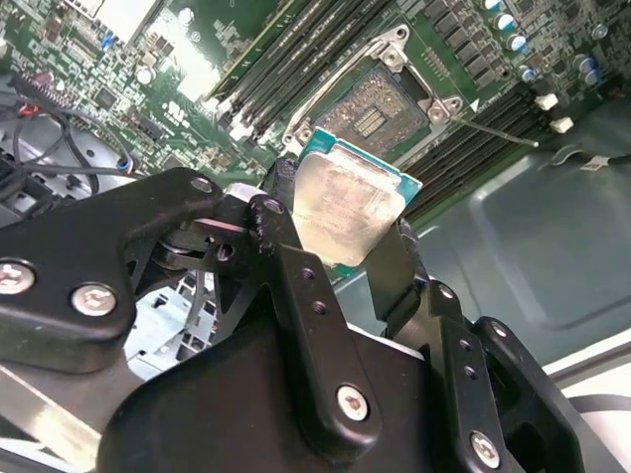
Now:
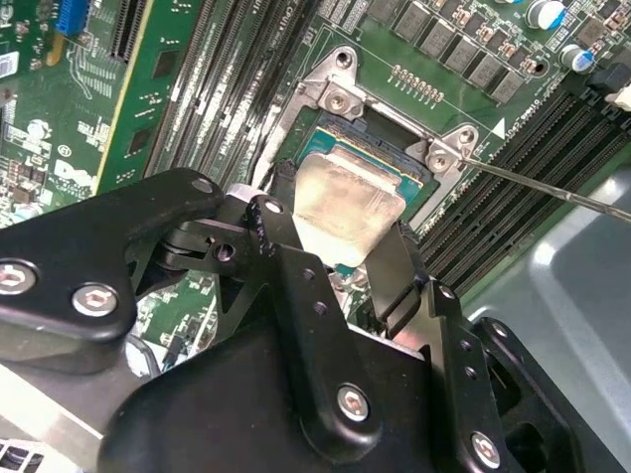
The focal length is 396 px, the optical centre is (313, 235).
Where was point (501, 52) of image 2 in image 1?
[488, 57]
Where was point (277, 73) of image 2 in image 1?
[360, 29]
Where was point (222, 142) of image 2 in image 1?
[308, 63]
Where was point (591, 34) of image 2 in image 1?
[535, 62]
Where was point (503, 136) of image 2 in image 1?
[475, 110]
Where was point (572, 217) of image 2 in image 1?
[501, 175]
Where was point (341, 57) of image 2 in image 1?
[400, 32]
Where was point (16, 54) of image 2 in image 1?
out of view
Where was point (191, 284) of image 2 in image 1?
[241, 163]
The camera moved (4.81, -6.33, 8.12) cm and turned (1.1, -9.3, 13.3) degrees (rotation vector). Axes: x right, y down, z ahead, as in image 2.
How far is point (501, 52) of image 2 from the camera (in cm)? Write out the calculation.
Match in image 1: (488, 57)
Lens distortion: small
With the camera's turn undone = (488, 57) rotated by (-1.1, 9.3, -13.3) degrees = (518, 6)
Shift in y = 6 − 52 = -46 px
Pixels from centre = 6 − 235 = -229 px
Depth = (focal length × move down − pixels from centre × move ahead) / shift = (396 × (-6.33) − (-229) × 8.12) / (-46) = (-2506.68 − (-1859.48)) / (-46) = -647.2 / (-46) = 14.1 cm
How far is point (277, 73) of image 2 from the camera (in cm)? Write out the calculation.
Match in image 1: (360, 29)
Lens distortion: small
With the camera's turn undone = (360, 29) rotated by (-1.1, 9.3, -13.3) degrees = (376, 21)
Shift in x = 376 − 277 = 99 px
Pixels from centre = 376 − 313 = 63 px
Depth = (focal length × move right − pixels from centre × move ahead) / shift = (396 × 4.81 − 63 × 8.12) / 99 = (1904.76 − 511.56) / 99 = 1393.2 / 99 = 14.1 cm
